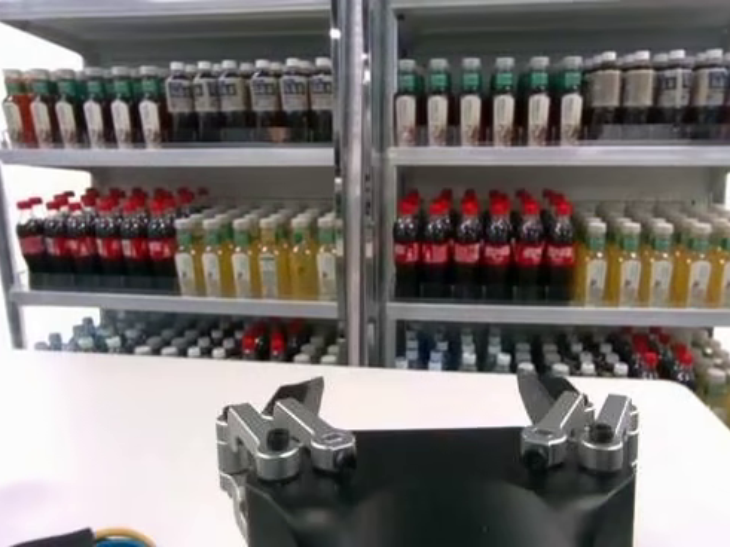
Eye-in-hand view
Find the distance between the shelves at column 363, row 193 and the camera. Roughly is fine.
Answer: 1.03 meters
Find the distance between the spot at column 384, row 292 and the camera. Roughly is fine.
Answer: 1.13 meters
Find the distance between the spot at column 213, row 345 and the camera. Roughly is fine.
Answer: 1.37 meters
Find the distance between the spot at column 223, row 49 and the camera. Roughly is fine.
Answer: 1.44 meters
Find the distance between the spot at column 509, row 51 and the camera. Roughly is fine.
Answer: 1.31 meters
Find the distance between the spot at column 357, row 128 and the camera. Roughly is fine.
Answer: 1.00 meters
